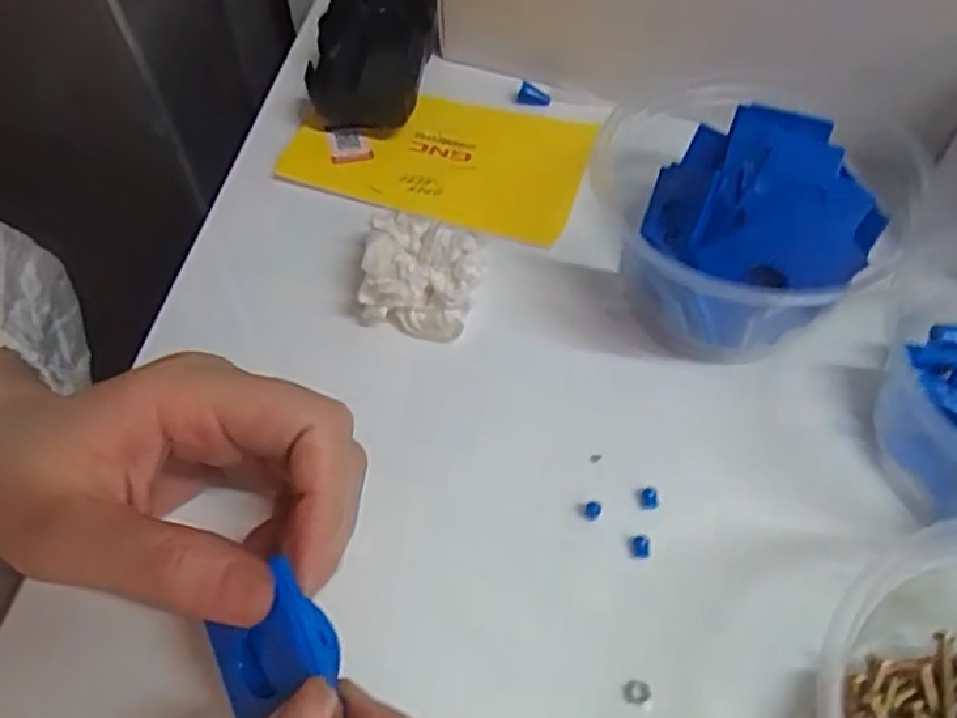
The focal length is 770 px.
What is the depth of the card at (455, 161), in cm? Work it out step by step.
Edges: (303, 123), (580, 187)
Physical span ≈ 13.3 cm
Apparent span = √((580 - 303)² + (187 - 123)²) = 284 px
Depth = focal length × physical span / apparent span = 770 × 13.3 / 284 = 36.1 cm
